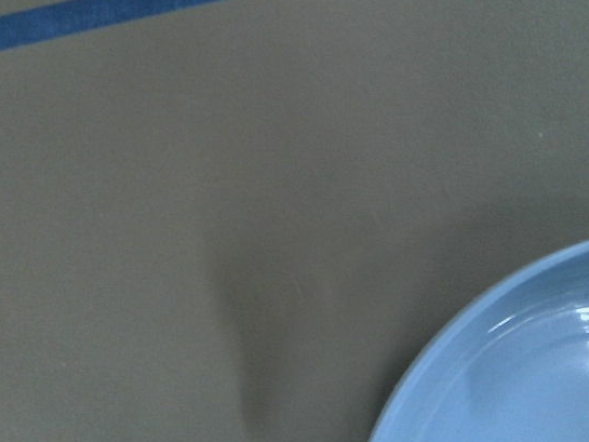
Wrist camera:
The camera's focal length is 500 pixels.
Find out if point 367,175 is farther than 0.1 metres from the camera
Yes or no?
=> Yes.
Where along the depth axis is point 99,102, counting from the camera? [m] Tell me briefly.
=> Roughly 0.155 metres from the viewpoint.
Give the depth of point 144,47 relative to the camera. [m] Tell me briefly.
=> 0.155 metres, roughly.
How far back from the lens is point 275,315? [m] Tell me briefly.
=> 0.165 metres or so.
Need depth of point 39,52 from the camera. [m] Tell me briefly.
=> Around 0.152 metres.
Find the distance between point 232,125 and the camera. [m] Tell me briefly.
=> 0.160 metres from the camera.
